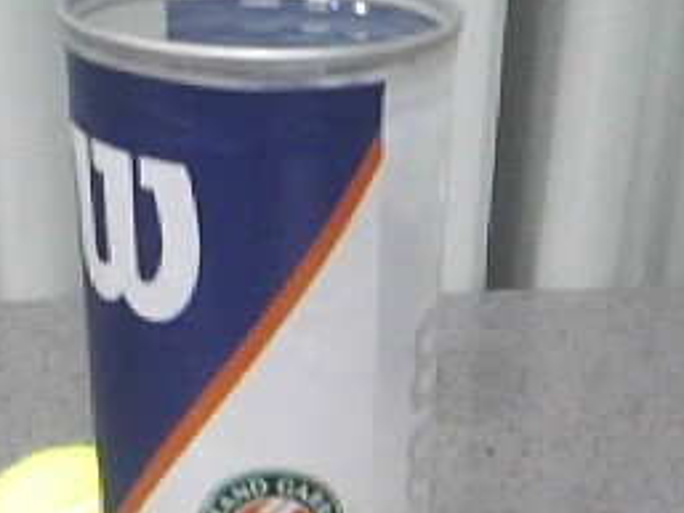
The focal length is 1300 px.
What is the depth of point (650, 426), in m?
0.54
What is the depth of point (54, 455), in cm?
37.6
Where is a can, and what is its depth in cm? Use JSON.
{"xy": [256, 104], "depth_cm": 21.3}
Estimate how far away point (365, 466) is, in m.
0.26
